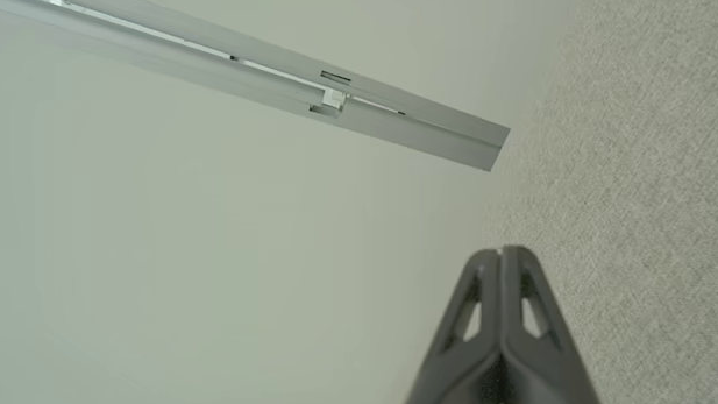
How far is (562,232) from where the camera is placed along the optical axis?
282 millimetres

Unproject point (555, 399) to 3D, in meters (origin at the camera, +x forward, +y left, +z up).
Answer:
(0.067, -0.024, -0.024)

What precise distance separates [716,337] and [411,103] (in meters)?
0.575

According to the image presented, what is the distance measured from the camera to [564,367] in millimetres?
72

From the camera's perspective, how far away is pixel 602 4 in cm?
32.1

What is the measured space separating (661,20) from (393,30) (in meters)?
0.450

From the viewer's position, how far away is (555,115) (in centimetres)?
33.6

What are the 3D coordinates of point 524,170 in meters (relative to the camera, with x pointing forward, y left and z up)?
(0.364, -0.107, 0.021)

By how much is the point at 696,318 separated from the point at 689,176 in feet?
0.180

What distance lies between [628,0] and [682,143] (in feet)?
0.392

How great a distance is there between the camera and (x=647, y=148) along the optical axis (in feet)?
0.749

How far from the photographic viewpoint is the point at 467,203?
79.4cm

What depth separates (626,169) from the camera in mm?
239

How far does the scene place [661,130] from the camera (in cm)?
22.1

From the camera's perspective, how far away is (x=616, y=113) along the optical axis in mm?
262

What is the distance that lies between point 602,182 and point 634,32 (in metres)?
0.081

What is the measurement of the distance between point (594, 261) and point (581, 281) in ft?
0.039

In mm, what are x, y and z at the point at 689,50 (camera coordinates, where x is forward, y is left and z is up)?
(217, -135, 63)
